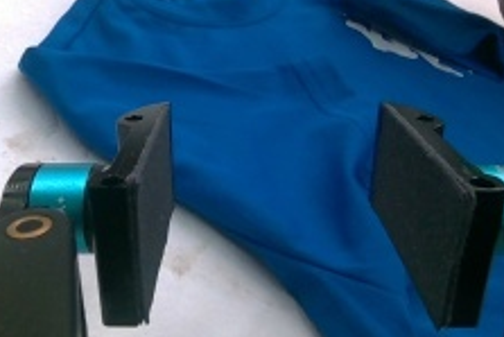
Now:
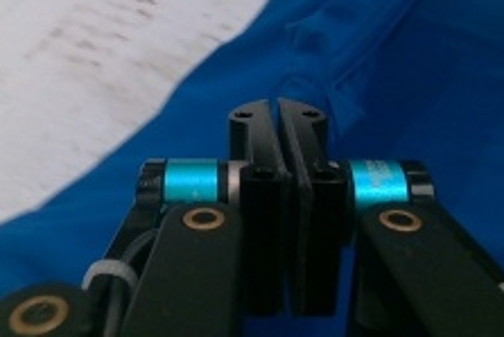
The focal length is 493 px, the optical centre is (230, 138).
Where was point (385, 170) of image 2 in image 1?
moved
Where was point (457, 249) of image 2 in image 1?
on the gripper
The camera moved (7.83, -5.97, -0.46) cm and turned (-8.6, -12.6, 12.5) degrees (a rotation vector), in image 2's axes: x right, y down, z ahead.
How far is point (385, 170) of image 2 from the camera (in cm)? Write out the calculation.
In image 1: it moved, so can't triangulate
Estimated depth ≈ 9.0 cm
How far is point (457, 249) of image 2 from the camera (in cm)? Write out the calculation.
In image 1: it moves with the camera, so can't triangulate
Estimated depth ≈ 6.7 cm
